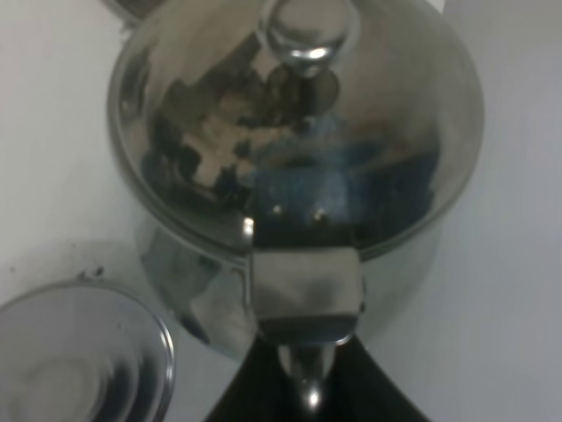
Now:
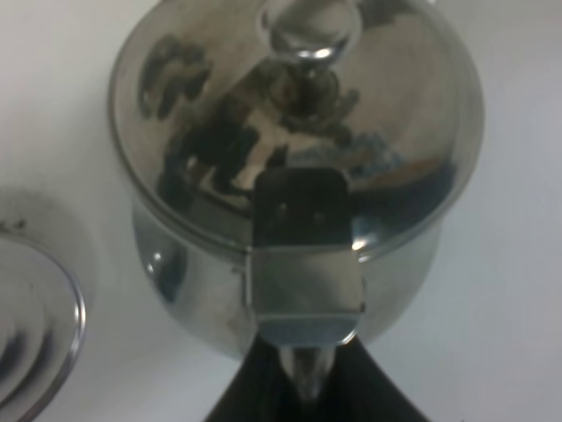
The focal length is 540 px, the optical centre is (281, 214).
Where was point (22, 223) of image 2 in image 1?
[100, 270]
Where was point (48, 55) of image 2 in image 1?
[90, 121]
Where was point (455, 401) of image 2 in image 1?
out of view
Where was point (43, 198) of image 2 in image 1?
[113, 245]
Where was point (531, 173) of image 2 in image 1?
out of view
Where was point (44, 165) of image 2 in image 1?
[108, 215]
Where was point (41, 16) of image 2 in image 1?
[77, 89]
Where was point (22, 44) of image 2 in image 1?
[66, 117]
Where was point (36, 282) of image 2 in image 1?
[123, 320]
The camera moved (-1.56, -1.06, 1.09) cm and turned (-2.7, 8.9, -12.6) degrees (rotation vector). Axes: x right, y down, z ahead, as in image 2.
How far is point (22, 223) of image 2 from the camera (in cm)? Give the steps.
Same point in image 1: (100, 270)
Lens distortion: small
Without the rotation = (100, 270) rotated by (2.7, -8.9, 12.6) degrees = (-4, 194)
Shift in y = 194 - 223 = -29 px
Pixels from centre = 194 - 214 = -20 px
Depth = (focal length * move down - pixels from centre * move ahead) / shift = (540 * (-1.06) - (-20) * 1.09) / (-29) = (-572.4 - (-21.8)) / (-29) = -550.6 / (-29) = 19.0 cm
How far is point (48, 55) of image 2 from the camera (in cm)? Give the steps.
Same point in image 1: (90, 121)
Lens distortion: small
Without the rotation = (90, 121) rotated by (2.7, -8.9, 12.6) degrees = (18, 35)
Shift in x = 18 - 48 = -30 px
Pixels from centre = 18 - 281 = -263 px
Depth = (focal length * move right - pixels from centre * move ahead) / shift = (540 * (-1.56) - (-263) * 1.09) / (-30) = (-842.4 - (-286.67)) / (-30) = -555.73 / (-30) = 18.5 cm
